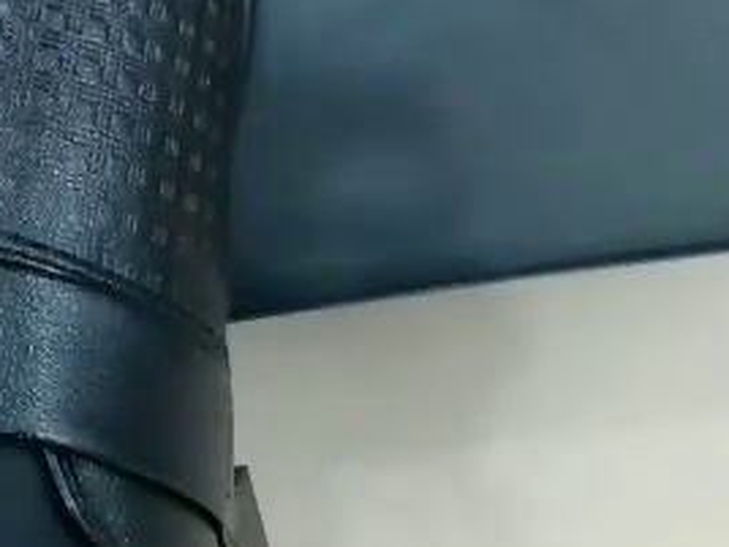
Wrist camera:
> Compute the norm of the vector from pixel (186, 44) to the stand @ (518, 42).
6.2 in
> Compute the norm of the vector from pixel (605, 131) to pixel (545, 77).
0.9 in
> Compute the norm of the vector from pixel (178, 99) to pixel (53, 385).
1.7 in
